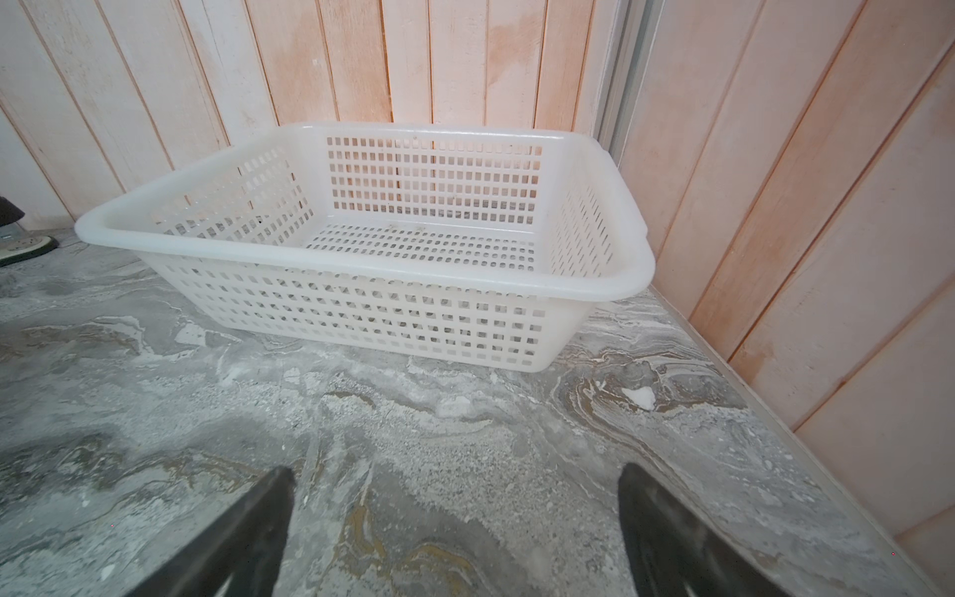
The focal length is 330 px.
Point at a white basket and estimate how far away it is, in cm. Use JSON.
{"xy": [445, 243], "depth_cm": 38.7}
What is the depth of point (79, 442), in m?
0.21
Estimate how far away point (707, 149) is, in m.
0.32
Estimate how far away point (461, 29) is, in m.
0.38
